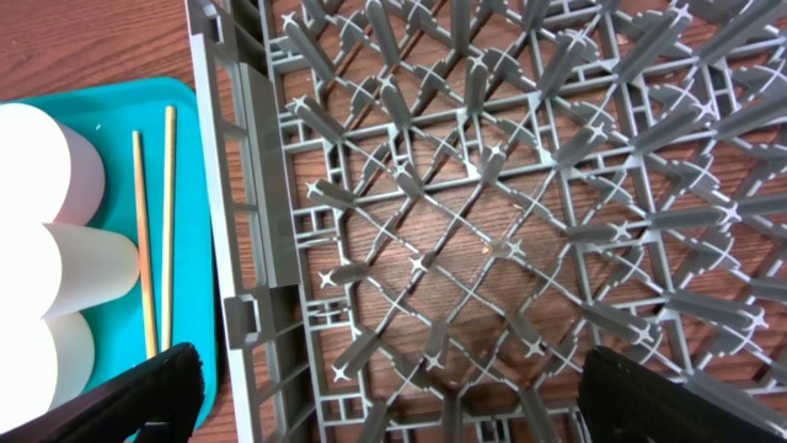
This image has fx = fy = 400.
To fix the centring error on the teal tray @ (102, 111), should the camera be rotated right or left?
[A] right [B] left
B

Hooking the teal tray @ (102, 111) and towing it rightward across the picture would take it which way, away from the centre or toward the centre?
[A] away from the centre [B] toward the centre
B

Which image direction, left or right, takes a centred tool toward the grey dish rack @ (722, 102)?
[A] right [B] left
A

